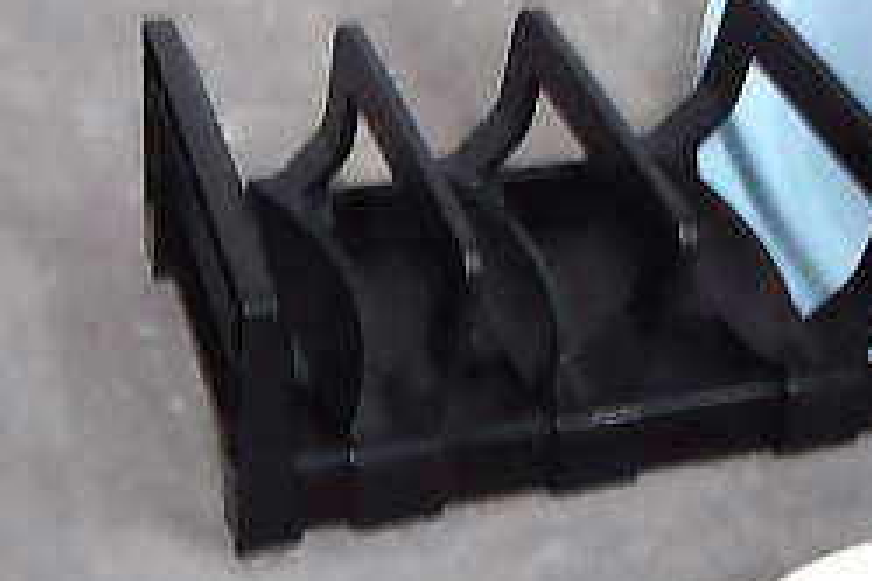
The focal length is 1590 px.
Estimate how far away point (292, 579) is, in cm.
37.2
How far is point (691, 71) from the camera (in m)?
0.551
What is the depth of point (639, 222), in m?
0.386
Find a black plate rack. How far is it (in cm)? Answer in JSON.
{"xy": [453, 330], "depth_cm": 35.6}
